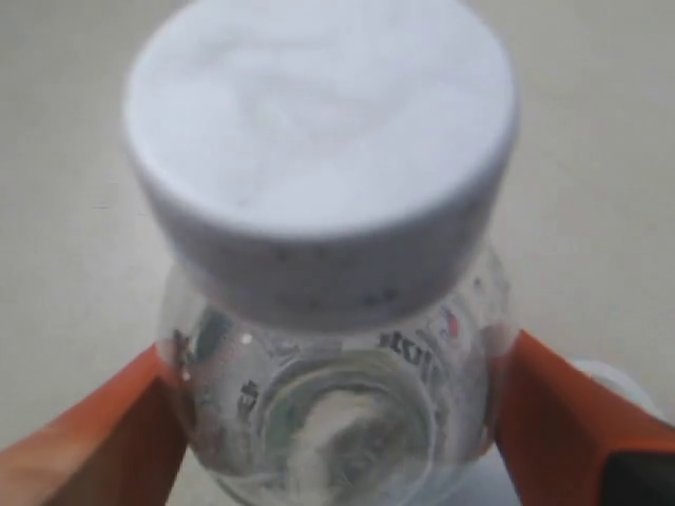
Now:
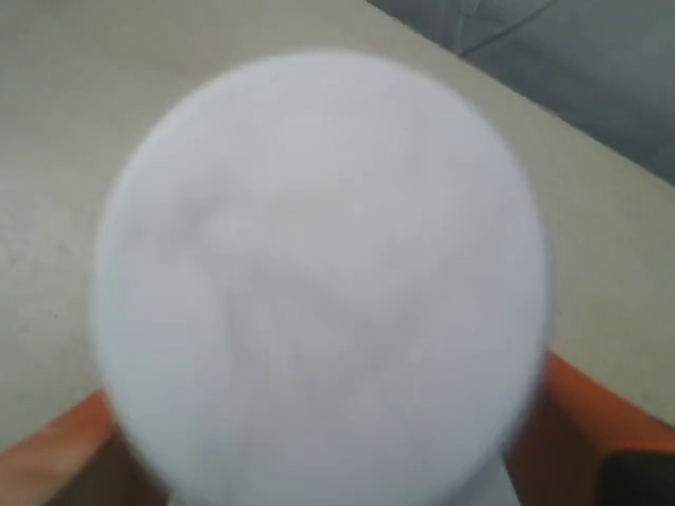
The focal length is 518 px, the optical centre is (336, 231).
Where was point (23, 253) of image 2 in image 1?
[156, 269]
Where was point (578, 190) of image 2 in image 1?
out of view
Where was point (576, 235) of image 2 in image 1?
out of view
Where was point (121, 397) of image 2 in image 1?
moved
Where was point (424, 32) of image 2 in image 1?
out of view
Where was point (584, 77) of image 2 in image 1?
out of view
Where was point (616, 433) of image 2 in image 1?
on the gripper
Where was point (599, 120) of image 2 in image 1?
out of view
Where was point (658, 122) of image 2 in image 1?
out of view
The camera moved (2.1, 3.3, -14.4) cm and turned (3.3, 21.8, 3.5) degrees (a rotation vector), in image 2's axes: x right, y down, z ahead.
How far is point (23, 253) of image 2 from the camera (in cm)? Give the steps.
In image 1: (156, 269)
Lens distortion: small
Without the rotation = (156, 269) rotated by (-3.3, -21.8, -3.5) degrees = (-112, 334)
Parallax in x = -112 - 23 = -135 px
Pixels from centre = -112 - 336 = -448 px
Depth = (focal length · move right - pixels from centre · move ahead) / parallax = (518 · 2.1 - (-448) · (-14.4)) / (-135) = (1087.8 - 6451.2) / (-135) = -5363.4 / (-135) = 39.7 cm
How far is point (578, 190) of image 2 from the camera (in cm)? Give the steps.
In image 1: out of view, so can't triangulate
Estimated depth ≈ 48.1 cm
